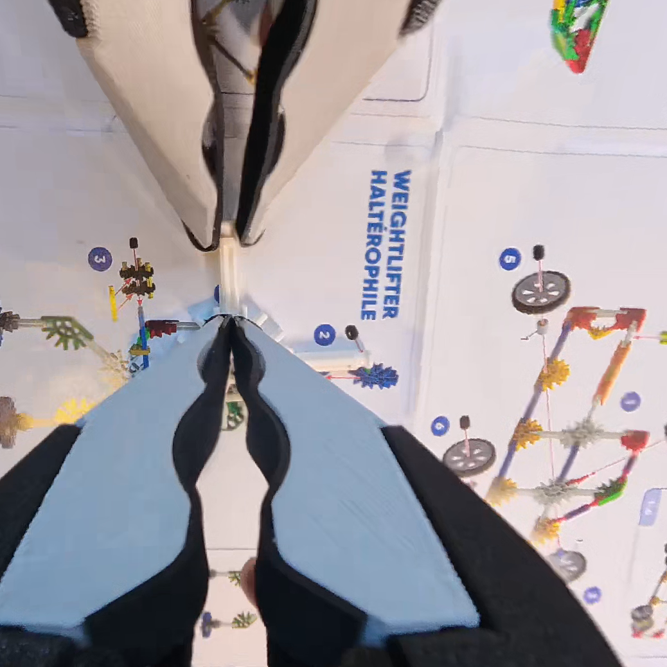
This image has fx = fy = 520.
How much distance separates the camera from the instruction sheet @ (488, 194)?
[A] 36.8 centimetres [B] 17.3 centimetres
[B]

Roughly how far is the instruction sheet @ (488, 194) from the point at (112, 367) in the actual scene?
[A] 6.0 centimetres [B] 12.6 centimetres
[B]

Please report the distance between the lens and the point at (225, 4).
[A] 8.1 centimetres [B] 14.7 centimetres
[B]

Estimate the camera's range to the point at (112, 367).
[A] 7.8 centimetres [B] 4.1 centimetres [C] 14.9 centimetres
[C]

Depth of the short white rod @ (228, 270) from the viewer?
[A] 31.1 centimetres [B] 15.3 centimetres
[B]

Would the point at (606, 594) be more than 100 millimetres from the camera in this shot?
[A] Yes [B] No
[A]

